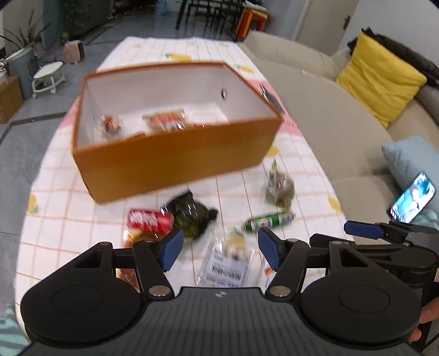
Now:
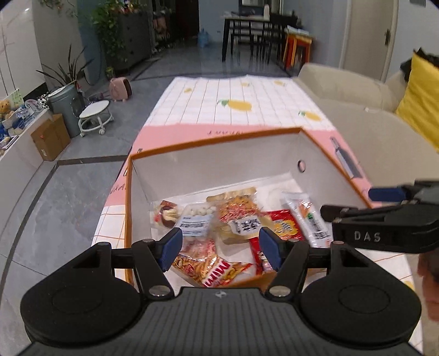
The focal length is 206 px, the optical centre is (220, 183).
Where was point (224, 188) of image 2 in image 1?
[159, 109]
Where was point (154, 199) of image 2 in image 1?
[100, 115]
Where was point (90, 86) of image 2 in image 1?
[45, 51]
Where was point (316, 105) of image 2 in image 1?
[254, 63]
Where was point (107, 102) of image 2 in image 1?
[61, 63]
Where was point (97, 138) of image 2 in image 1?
[49, 98]
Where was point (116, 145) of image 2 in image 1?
[66, 102]
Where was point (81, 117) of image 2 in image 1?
[35, 77]
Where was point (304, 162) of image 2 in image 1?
[225, 90]
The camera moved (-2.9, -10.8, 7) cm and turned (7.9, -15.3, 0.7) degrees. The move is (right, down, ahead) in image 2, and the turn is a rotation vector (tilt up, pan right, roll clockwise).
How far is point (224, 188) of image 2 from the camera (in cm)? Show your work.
Match in image 1: (159, 109)
Lens distortion: too large to triangulate
Depth ≈ 37.9 cm
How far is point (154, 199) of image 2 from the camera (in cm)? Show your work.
Match in image 1: (100, 115)
Lens distortion: too large to triangulate
Depth ≈ 35.3 cm
